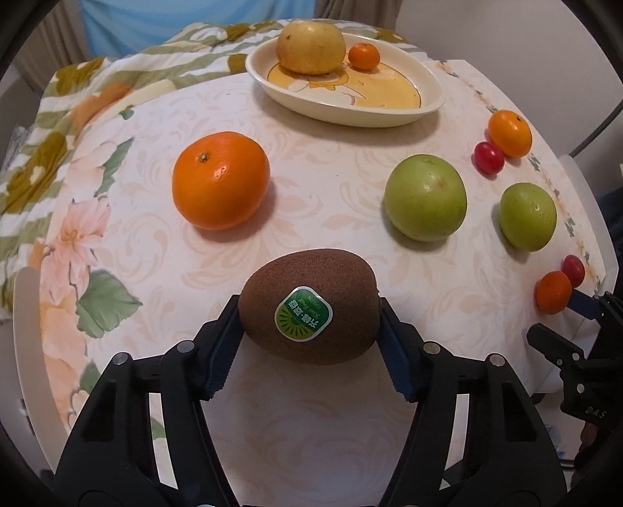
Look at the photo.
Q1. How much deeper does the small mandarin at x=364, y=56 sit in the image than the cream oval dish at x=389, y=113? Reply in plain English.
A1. The depth of the small mandarin at x=364, y=56 exceeds that of the cream oval dish at x=389, y=113 by 61 mm.

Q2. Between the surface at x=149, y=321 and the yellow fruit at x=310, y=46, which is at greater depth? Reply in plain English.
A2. Measured from the camera, the farther of the surface at x=149, y=321 and the yellow fruit at x=310, y=46 is the yellow fruit at x=310, y=46.

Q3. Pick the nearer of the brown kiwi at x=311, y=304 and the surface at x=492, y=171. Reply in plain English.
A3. When the brown kiwi at x=311, y=304 and the surface at x=492, y=171 are compared by distance to the camera, the closer is the brown kiwi at x=311, y=304.

